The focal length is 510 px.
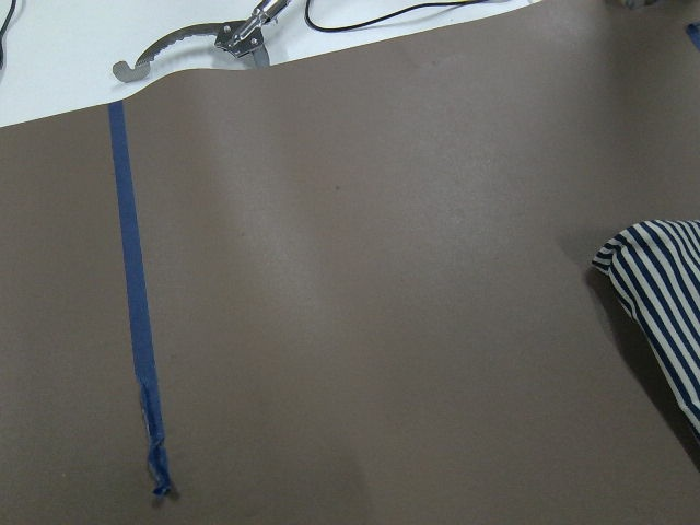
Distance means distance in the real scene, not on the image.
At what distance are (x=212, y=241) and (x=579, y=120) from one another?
0.238 metres

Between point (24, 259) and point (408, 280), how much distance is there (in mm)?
213

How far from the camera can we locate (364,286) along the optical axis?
26.9 cm

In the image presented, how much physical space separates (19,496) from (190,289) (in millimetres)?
118

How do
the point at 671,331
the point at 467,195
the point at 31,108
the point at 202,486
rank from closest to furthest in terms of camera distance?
the point at 202,486 < the point at 671,331 < the point at 467,195 < the point at 31,108

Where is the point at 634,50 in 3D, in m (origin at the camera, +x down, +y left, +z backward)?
(-0.149, -0.197, -0.351)

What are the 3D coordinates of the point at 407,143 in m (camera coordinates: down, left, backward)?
(-0.076, -0.035, -0.316)

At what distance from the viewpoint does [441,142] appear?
0.316 m

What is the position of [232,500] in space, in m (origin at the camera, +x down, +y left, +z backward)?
(0.102, 0.051, -0.220)

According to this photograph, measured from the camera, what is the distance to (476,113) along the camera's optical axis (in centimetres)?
32.7

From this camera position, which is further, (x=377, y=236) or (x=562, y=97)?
(x=562, y=97)

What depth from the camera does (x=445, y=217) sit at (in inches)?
11.36

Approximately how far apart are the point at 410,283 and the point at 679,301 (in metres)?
0.132

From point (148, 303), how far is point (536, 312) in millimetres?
200

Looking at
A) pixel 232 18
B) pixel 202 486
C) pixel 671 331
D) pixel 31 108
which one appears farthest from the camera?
pixel 232 18

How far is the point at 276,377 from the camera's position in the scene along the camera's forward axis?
24.6 centimetres

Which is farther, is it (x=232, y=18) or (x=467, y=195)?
(x=232, y=18)

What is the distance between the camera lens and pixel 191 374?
9.76 inches

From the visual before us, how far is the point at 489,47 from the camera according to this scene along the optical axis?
35.7 centimetres

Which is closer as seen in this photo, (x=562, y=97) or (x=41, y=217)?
(x=41, y=217)

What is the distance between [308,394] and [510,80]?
0.245 meters

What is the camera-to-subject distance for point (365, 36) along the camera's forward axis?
53.3 cm

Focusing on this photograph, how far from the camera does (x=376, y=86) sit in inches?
13.44
